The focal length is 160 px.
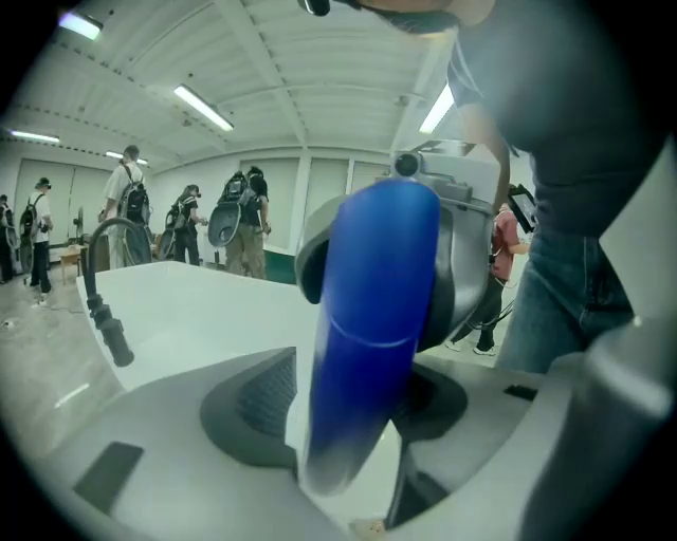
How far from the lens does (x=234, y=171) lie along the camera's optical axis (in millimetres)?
3119

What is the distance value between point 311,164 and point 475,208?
3.801 metres

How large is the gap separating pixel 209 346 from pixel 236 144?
432.0 centimetres

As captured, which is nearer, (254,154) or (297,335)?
(297,335)

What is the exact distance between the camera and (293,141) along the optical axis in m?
2.746

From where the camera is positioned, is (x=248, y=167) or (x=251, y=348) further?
(x=248, y=167)

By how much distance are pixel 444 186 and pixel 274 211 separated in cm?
379.4

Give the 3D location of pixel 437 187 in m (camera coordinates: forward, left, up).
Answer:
(0.099, -0.074, 0.062)

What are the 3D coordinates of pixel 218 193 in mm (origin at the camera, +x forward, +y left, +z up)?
(3235, 2966, 1944)

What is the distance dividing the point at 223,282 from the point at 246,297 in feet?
0.635

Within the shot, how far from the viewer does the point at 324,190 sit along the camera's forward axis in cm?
317.3

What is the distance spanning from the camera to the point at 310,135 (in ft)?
8.739

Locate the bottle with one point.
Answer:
[370, 317]

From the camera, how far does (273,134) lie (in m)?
2.630

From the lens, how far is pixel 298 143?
9.041 ft

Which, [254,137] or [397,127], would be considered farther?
[254,137]

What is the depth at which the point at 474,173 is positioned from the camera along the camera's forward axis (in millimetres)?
88

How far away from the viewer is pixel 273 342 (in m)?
0.800

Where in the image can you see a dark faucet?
(111,329)
